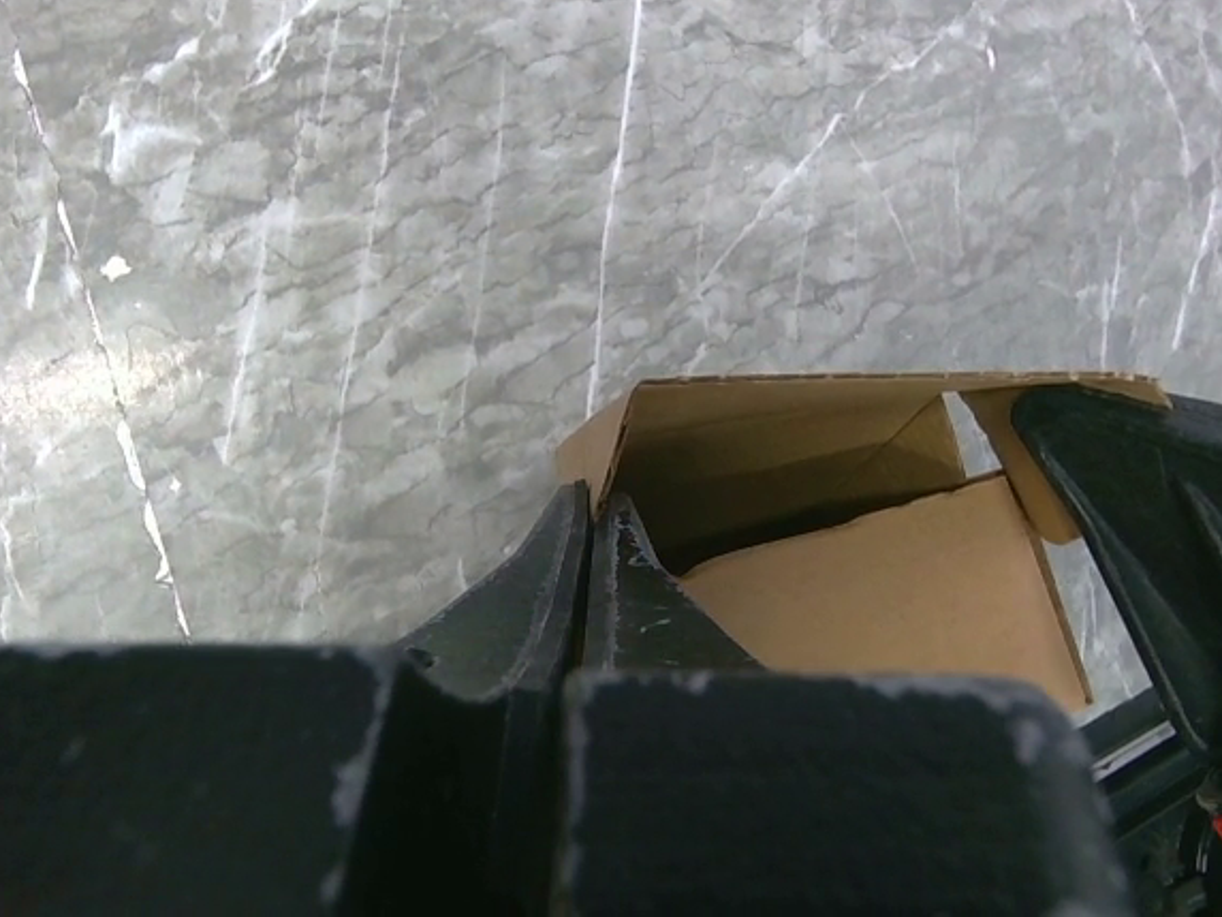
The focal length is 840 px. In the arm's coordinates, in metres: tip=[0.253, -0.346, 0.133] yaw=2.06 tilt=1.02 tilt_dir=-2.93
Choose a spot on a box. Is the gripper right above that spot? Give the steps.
Box: pixel (810, 505)
Going straight down, the gripper lands at: (462, 495)
Error right in the image ≈ 0.069 m
Error up in the image ≈ 0.000 m
Image right, in the arm's axes = (cos(yaw), sin(yaw)) = (cos(2.06), sin(2.06)) = (-0.470, 0.883)
Image up, in the arm's axes = (-sin(yaw), cos(yaw)) = (-0.883, -0.470)
Move = error right × image right + error up × image up = 0.069 × (-0.470, 0.883) + 0.000 × (-0.883, -0.470) = (-0.032, 0.061) m
New position = tip + move = (0.253, -0.346) + (-0.032, 0.061) = (0.221, -0.285) m
Distance to move = √((-0.032)² + 0.061²) = 0.069 m
Lined up (within 0.02 m)? 0.069 ≥ 0.02, so no
